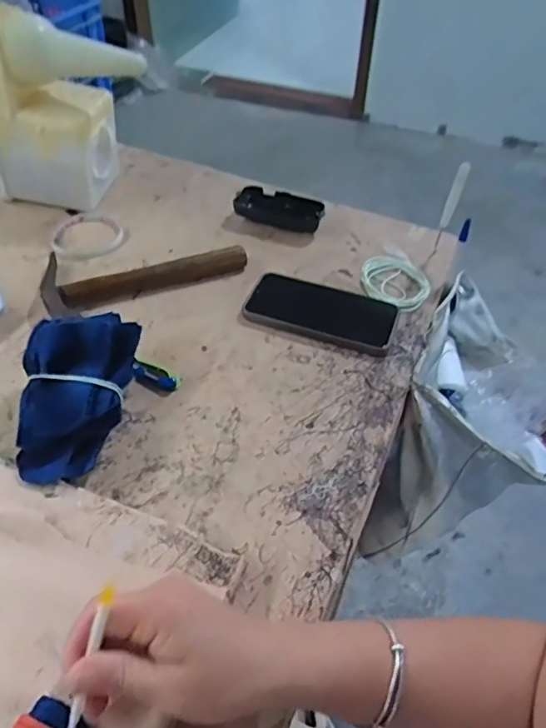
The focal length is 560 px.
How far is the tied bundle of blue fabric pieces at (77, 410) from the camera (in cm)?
47.0
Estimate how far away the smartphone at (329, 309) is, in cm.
59.4
